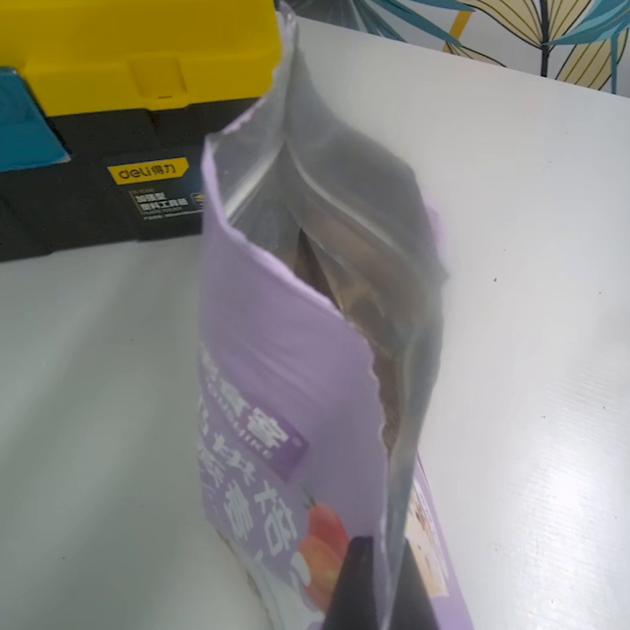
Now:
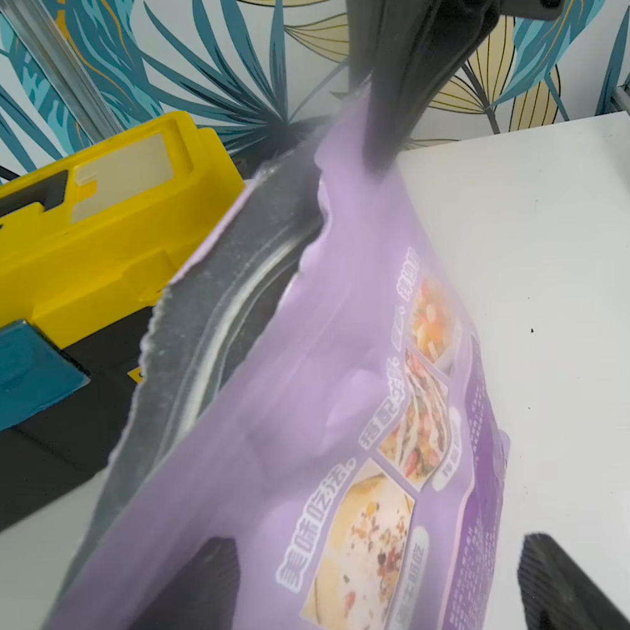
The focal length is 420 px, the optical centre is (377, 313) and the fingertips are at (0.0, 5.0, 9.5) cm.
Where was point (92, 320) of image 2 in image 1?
[86, 99]
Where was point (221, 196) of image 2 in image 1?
[251, 22]
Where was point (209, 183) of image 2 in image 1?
[242, 2]
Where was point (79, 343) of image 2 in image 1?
[67, 118]
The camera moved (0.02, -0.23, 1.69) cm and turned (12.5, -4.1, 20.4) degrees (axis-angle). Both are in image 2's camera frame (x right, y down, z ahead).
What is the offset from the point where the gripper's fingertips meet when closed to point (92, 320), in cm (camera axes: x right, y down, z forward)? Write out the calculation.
In image 1: (86, 99)
Lens distortion: small, but non-square pixels can throw off triangulation
Estimated depth ≈ 25.9 cm
Right of the camera = (x - centre x) * depth / focal length = (92 - 377) * 25.9 / 420 = -17.6 cm
Down from the camera = (y - centre y) * depth / focal length = (320 - 313) * 25.9 / 420 = 0.4 cm
Offset = (right, down, depth) - fingertips = (-17.6, 0.4, 25.9) - (0.0, 5.0, 9.5) = (-17.6, -4.6, 16.4) cm
Between the fingers? no
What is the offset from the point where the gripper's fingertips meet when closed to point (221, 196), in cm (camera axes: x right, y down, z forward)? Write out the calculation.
In image 1: (251, 22)
Lens distortion: small
Without the rotation = (251, 22) rotated by (-12.5, 4.1, -20.4) degrees = (227, 192)
Disparity in x = 227 - 221 = 6 px, too small to triangulate
Estimated depth ≈ 26.8 cm
Right of the camera ≈ -10.0 cm
Down from the camera ≈ -6.9 cm
Offset = (right, down, depth) - fingertips = (-10.0, -6.9, 26.8) - (0.0, 5.0, 9.5) = (-10.0, -11.9, 17.3) cm
Between the fingers? no
